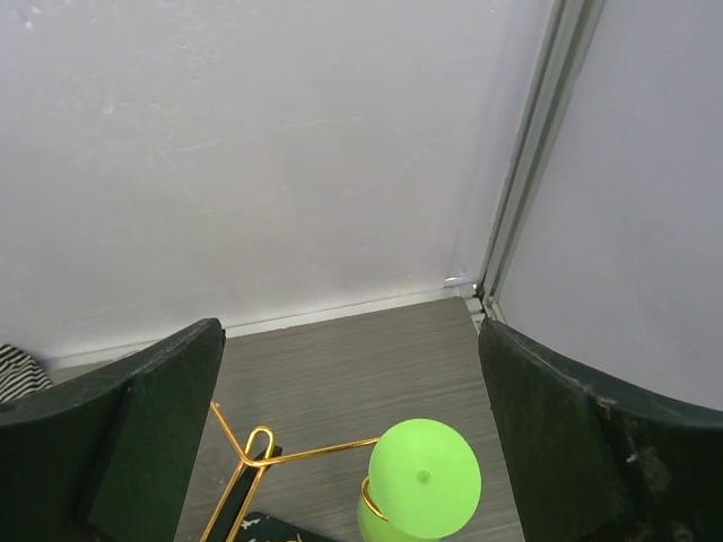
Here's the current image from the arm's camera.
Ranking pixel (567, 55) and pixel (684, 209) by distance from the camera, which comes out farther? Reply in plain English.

It's pixel (567, 55).

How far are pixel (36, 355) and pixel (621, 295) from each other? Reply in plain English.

Estimated: 801 millimetres.

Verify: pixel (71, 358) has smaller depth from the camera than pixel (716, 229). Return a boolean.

false

